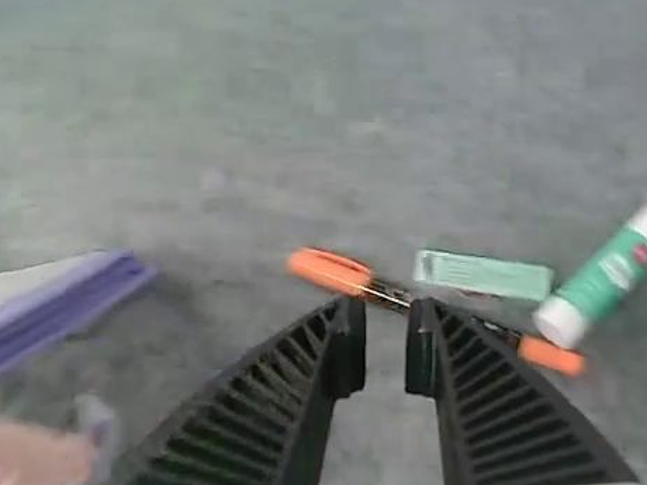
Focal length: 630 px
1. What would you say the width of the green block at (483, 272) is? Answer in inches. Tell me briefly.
Edge to edge, the green block at (483, 272) spans 0.7 in.
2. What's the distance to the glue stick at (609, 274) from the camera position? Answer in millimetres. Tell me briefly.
The glue stick at (609, 274) sits 283 mm from the camera.
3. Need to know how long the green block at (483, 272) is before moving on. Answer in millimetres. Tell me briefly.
The estimated length of the green block at (483, 272) is 67 mm.
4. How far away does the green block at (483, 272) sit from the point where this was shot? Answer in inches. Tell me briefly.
The z-distance from the camera to the green block at (483, 272) is 11.6 in.
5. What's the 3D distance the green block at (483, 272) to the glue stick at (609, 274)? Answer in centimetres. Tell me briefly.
The distance from the green block at (483, 272) to the glue stick at (609, 274) is 5.6 cm.
